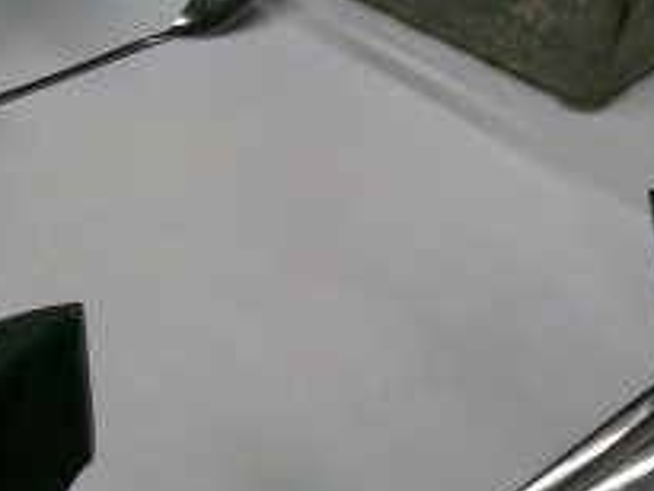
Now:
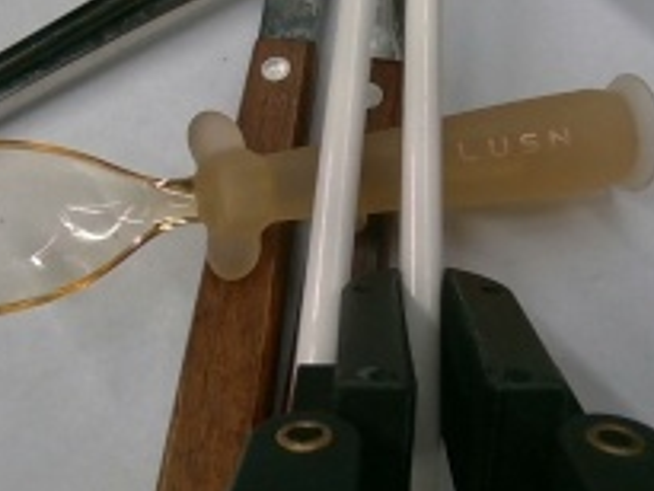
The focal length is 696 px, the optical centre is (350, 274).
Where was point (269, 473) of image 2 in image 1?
on the gripper
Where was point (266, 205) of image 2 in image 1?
out of view
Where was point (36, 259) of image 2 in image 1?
out of view
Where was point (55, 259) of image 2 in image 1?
out of view
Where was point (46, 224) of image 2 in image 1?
out of view
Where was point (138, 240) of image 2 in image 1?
out of view
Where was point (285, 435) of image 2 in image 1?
on the gripper
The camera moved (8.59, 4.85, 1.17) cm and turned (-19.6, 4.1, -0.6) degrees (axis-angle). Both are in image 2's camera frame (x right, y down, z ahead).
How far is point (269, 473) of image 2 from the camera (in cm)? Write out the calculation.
Same point in image 1: it moves with the camera, so can't triangulate
Depth ≈ 6.2 cm
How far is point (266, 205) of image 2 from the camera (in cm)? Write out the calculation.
Same point in image 1: out of view, so can't triangulate
Depth ≈ 11.3 cm
